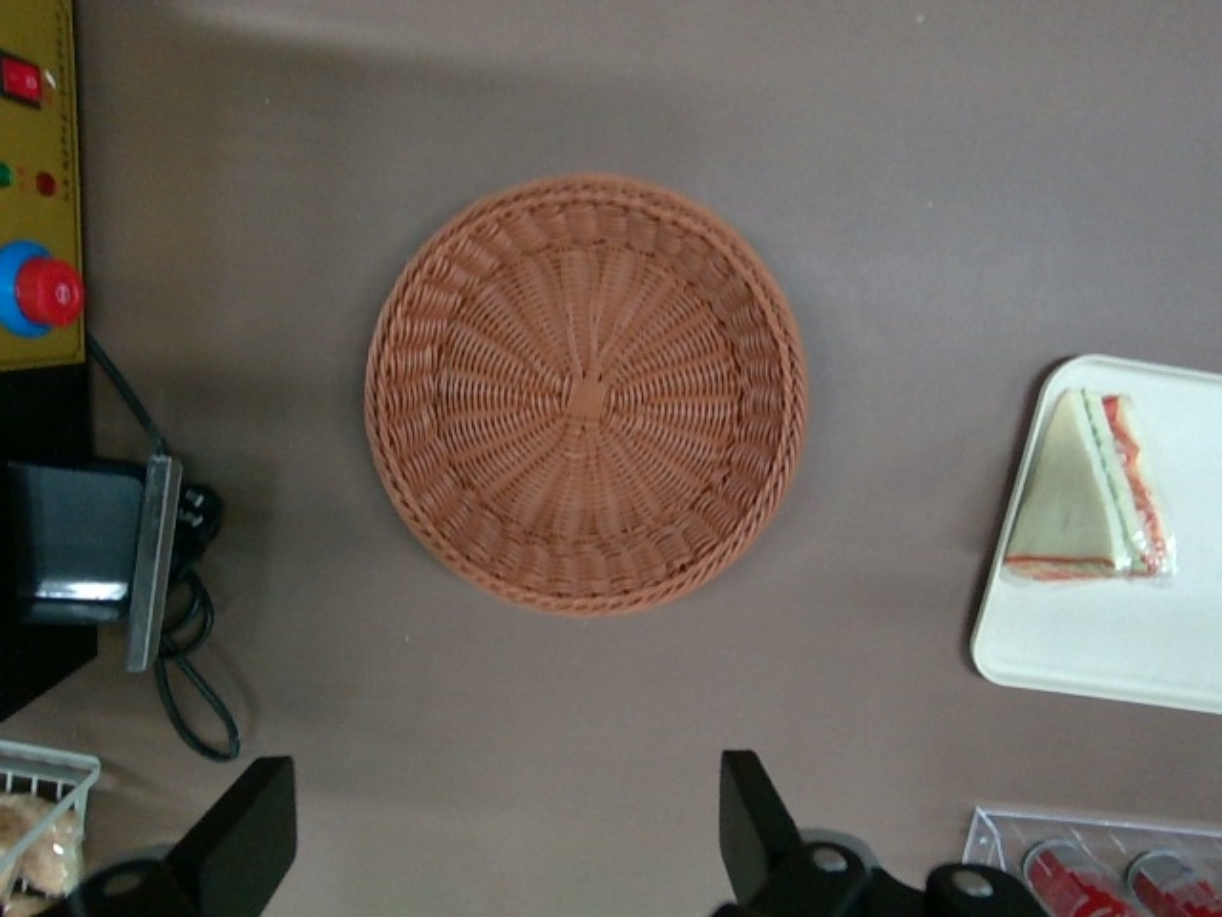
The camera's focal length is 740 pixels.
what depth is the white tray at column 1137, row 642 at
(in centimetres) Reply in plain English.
That's 59.6 cm.
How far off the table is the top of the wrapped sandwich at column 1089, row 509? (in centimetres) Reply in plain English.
Its top is 10.3 cm up.
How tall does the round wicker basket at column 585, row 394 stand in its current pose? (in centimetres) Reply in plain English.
I'd say 5.8 cm.
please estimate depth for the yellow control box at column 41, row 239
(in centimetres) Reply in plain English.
Roughly 46.7 cm from the viewpoint.
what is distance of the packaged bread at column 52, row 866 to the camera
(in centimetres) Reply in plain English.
Around 57.9 cm.
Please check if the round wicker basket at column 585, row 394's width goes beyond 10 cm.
yes
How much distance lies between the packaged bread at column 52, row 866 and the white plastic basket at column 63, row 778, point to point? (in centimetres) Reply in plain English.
roughly 7.1 cm
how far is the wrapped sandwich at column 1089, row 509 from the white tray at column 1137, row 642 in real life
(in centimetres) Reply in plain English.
About 17.9 cm.
